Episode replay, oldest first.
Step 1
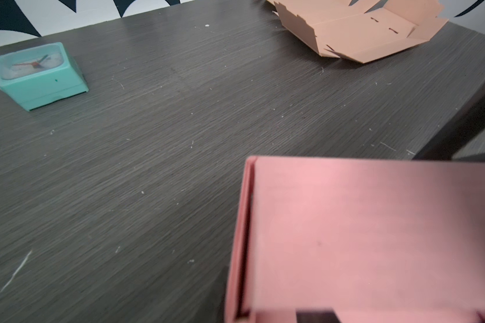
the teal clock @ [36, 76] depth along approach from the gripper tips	15.2 cm
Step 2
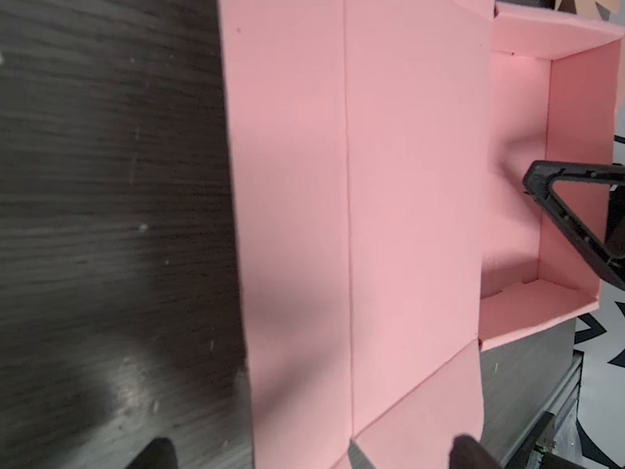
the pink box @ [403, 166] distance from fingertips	9.4 cm
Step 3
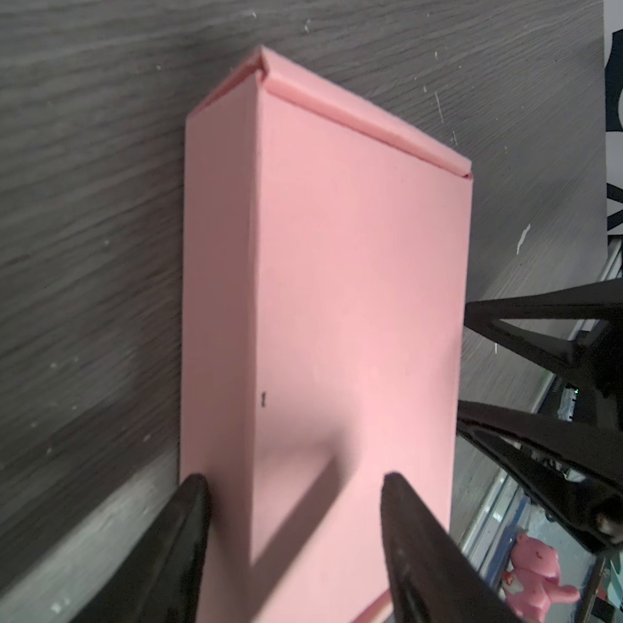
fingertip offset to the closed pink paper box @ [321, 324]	0.8 cm to the right, 4.2 cm up, 1.6 cm forward
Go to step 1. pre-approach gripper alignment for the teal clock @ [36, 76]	22.3 cm to the left, 7.6 cm up
